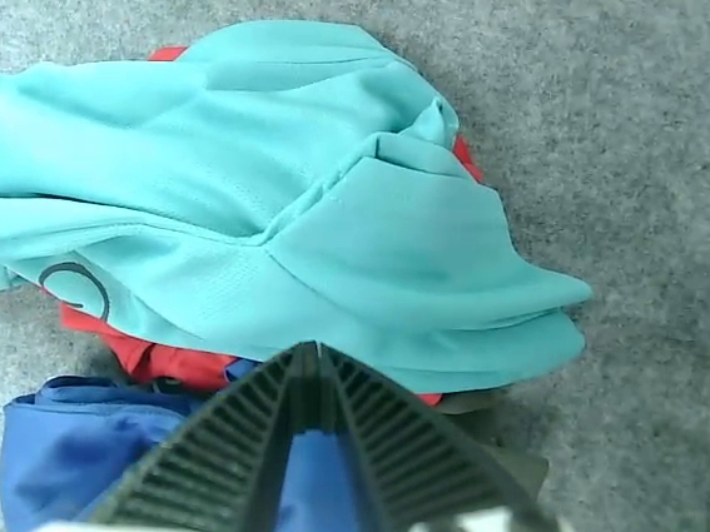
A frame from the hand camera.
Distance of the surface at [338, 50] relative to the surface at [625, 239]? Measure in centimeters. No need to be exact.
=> Best guess: 16 cm.
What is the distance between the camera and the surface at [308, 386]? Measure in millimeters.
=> Approximately 119 mm.
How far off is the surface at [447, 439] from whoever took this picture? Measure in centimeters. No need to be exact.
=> That's 10 cm.
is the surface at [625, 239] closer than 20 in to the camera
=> Yes
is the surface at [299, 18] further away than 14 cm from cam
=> Yes
